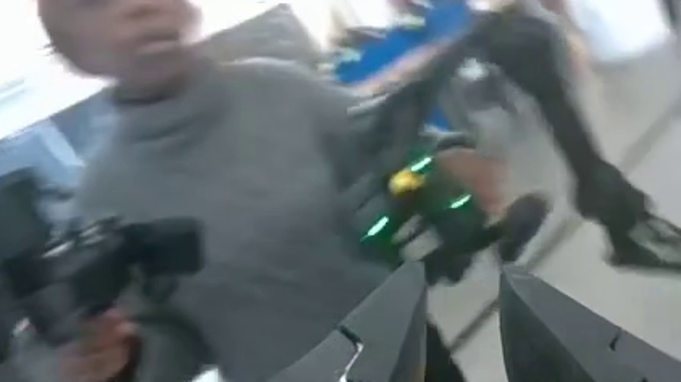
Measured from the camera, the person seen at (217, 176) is 0.60 m away.
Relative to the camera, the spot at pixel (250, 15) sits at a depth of 4.67 m.
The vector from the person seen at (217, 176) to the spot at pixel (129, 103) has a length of 0.12 m.
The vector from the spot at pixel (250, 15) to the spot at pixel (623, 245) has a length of 4.41 m.
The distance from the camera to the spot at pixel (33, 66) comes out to 3.84 m.
